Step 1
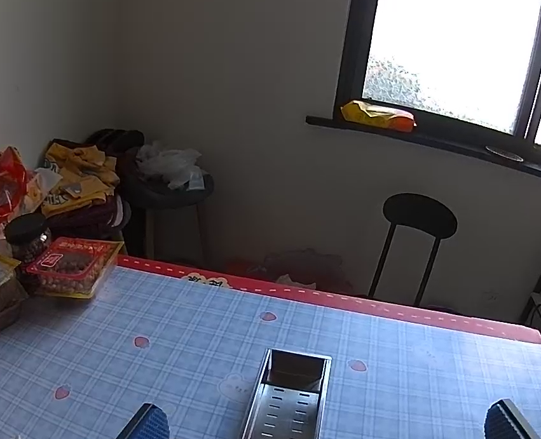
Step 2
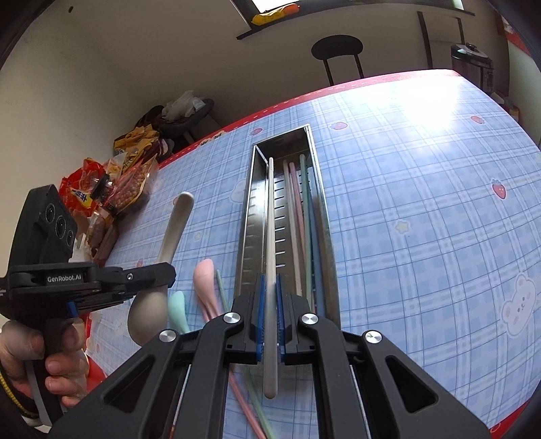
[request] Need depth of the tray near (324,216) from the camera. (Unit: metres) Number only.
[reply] 0.2
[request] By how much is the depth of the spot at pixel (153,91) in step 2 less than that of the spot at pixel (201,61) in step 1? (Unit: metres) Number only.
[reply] 0.4
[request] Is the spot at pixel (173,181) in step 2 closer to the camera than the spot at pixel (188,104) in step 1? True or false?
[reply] true
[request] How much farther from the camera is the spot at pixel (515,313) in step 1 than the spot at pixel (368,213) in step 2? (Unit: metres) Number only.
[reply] 1.2
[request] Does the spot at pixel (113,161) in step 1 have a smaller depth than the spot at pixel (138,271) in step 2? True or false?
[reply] false
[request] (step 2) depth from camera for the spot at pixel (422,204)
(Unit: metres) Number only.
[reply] 0.2
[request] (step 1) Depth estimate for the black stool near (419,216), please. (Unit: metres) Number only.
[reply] 1.2
